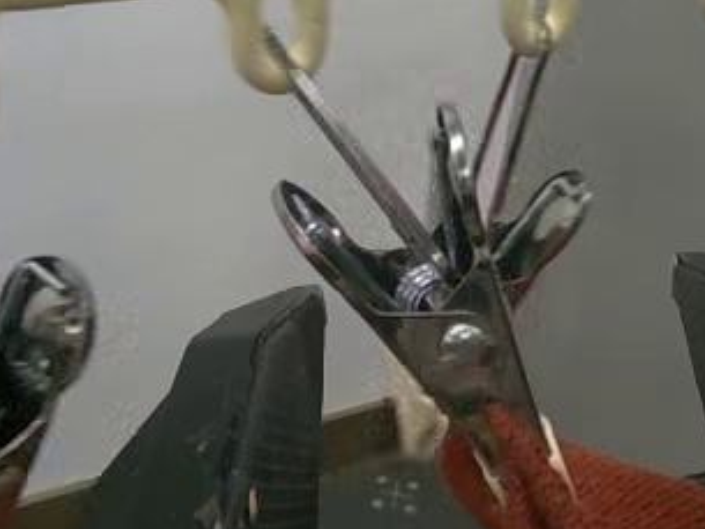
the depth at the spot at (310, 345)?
Approx. 0.112 m

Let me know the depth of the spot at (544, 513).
Approx. 0.126 m

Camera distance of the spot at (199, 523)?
Approx. 0.069 m

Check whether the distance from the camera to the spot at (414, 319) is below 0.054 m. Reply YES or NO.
NO

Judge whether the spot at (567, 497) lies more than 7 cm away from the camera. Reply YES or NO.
YES

